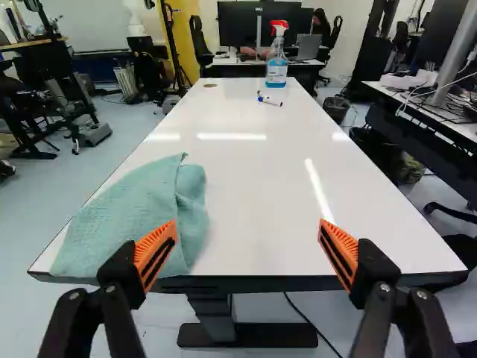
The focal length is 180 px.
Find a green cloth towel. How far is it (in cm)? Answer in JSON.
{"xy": [162, 192], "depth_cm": 27.4}
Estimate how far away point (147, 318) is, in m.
0.804
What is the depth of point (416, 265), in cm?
23.4
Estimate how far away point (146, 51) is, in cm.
266.9
